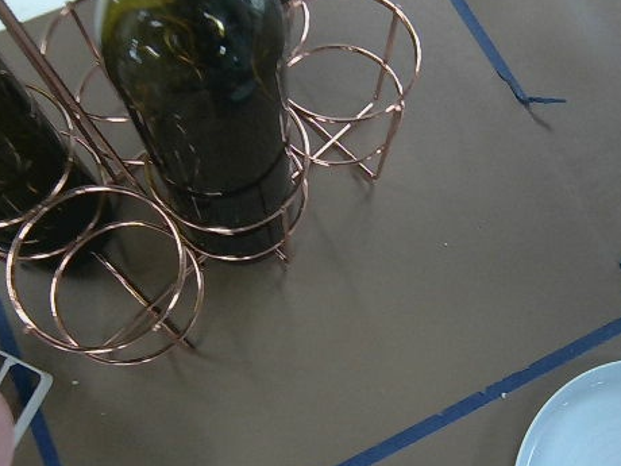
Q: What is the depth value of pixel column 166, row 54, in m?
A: 0.22 m
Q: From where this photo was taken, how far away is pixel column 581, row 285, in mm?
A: 431 mm
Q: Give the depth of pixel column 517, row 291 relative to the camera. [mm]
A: 429 mm
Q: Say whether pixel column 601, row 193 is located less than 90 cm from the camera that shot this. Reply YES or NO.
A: YES
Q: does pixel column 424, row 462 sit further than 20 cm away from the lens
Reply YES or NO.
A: YES
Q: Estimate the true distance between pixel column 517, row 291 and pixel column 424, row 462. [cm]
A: 13 cm
